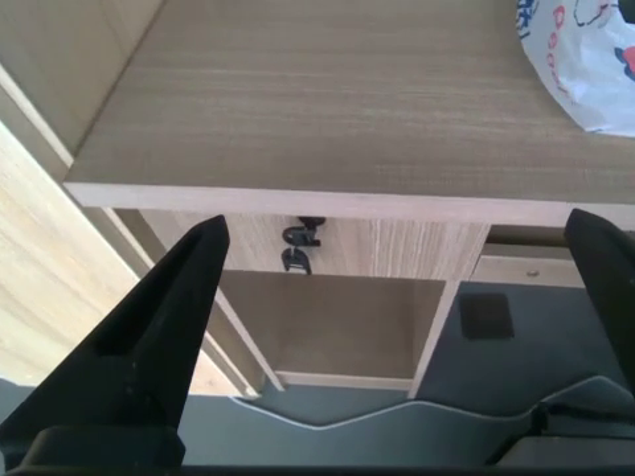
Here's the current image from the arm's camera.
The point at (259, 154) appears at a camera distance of 0.308 m.
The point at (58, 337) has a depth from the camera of 0.565 m.
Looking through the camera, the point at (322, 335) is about 0.774 m away.
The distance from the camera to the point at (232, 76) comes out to 0.353 m.
